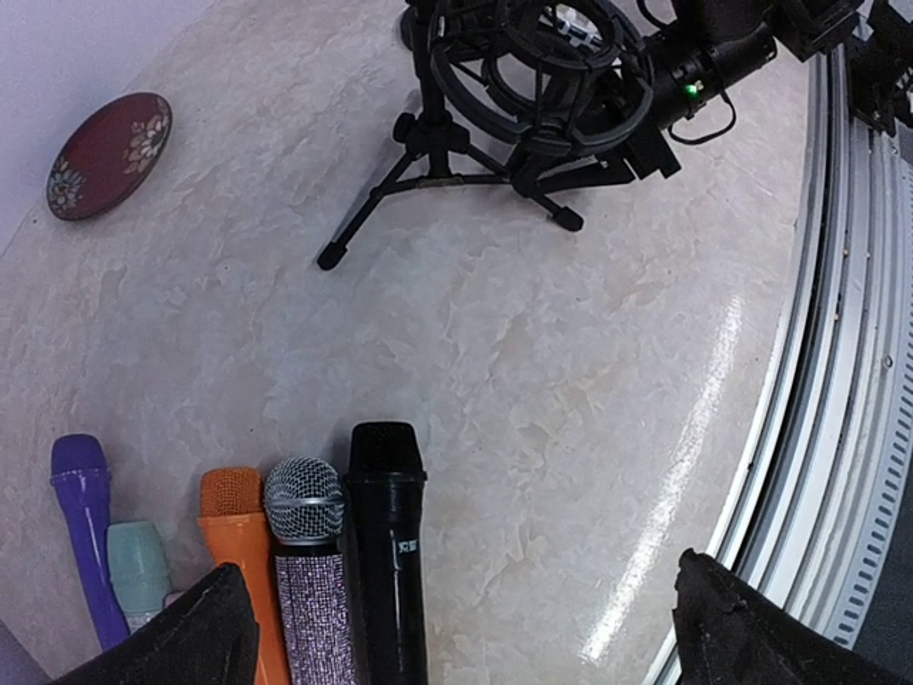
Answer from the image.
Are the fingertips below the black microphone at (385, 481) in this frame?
Yes.
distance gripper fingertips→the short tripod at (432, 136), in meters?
0.283 meters.
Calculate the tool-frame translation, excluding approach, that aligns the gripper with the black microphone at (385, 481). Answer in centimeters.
4.0 centimeters to the left, 9.8 centimeters down.
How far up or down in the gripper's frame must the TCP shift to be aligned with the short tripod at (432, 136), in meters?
0.072 meters up.
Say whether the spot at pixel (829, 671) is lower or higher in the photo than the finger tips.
Lower.
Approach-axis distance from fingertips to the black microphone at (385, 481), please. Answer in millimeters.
144 millimeters.
